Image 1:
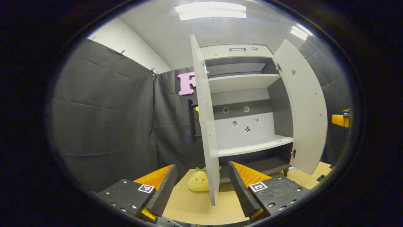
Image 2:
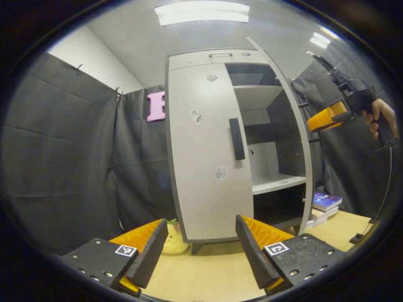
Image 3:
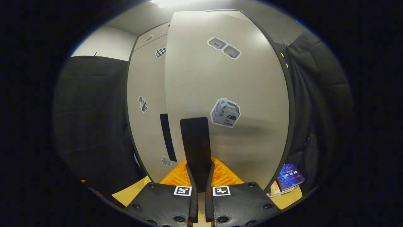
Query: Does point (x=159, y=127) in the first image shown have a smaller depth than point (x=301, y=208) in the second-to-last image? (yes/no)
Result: no
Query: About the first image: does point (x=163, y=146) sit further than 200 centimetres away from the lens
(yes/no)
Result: no
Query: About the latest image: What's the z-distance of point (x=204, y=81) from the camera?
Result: 14.4 centimetres
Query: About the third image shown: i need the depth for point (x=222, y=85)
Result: 14.0 centimetres
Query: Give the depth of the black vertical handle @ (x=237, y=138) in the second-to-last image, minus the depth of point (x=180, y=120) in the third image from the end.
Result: -60.4 centimetres
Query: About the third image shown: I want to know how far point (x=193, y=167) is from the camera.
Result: 12.0 centimetres
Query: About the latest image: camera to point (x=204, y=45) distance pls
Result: 13.7 centimetres
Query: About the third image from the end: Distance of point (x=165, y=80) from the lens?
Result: 106.9 centimetres
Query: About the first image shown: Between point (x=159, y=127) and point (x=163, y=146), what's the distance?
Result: 24.0 centimetres
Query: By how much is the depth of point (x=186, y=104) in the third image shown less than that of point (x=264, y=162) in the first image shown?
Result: 37.4 centimetres
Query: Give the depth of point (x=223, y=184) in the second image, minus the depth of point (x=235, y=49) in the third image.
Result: 30.2 centimetres
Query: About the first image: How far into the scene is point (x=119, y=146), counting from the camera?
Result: 59.7 centimetres
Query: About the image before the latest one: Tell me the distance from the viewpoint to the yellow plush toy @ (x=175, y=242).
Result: 49.2 centimetres
